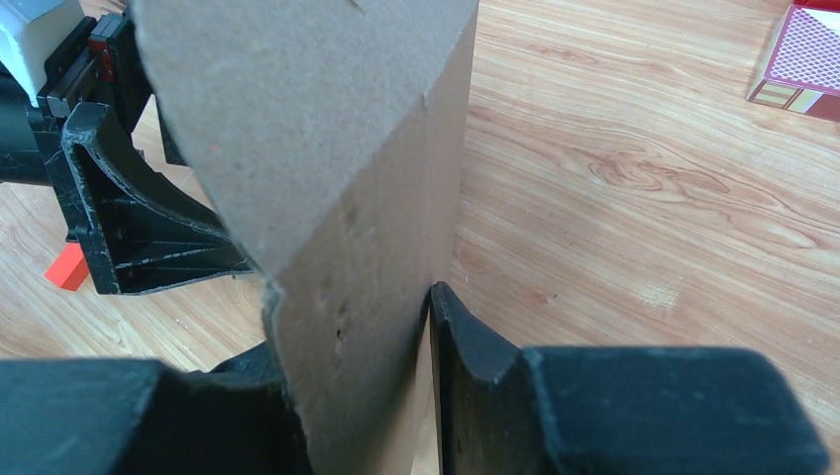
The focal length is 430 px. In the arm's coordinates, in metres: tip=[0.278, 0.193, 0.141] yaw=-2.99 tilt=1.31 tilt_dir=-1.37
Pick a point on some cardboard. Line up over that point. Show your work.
Cardboard: at (313, 89)
Where the gripper would land: (398, 286)
Gap right in the picture ~ 0.011 m (measured parallel to the ground, though from here the point appears left of the landing spot)
Gap up in the picture ~ 0.003 m
Picture right, in the arm's axes = (cos(yaw), sin(yaw)) = (cos(-2.99), sin(-2.99)) = (-0.989, -0.151)
Picture up, in the arm's axes = (-sin(yaw), cos(yaw)) = (0.151, -0.989)
Move = gap right * picture right + gap up * picture up = 0.011 * (-0.989, -0.151) + 0.003 * (0.151, -0.989) = (-0.010, -0.005) m
Target = tip + move = (0.278, 0.193) + (-0.010, -0.005) = (0.268, 0.188) m
Length of the move = sqrt((-0.010)**2 + (-0.005)**2) = 0.011 m
Lined up before the move (within 0.02 m)? 0.011 < 0.02, so yes
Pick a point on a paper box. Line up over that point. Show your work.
Paper box: at (797, 83)
Where the gripper would land: (398, 286)
Gap right in the picture ~ 0.222 m
Gap up in the picture ~ 0.144 m
Picture right, in the arm's axes = (cos(yaw), sin(yaw)) = (cos(-2.99), sin(-2.99)) = (-0.989, -0.151)
Picture up, in the arm's axes = (-sin(yaw), cos(yaw)) = (0.151, -0.989)
Move = gap right * picture right + gap up * picture up = 0.222 * (-0.989, -0.151) + 0.144 * (0.151, -0.989) = (-0.198, -0.176) m
Target = tip + move = (0.278, 0.193) + (-0.198, -0.176) = (0.080, 0.017) m
Length of the move = sqrt((-0.198)**2 + (-0.176)**2) = 0.265 m
Lined up before the move (within 0.02 m)? 0.265 >= 0.02, so no
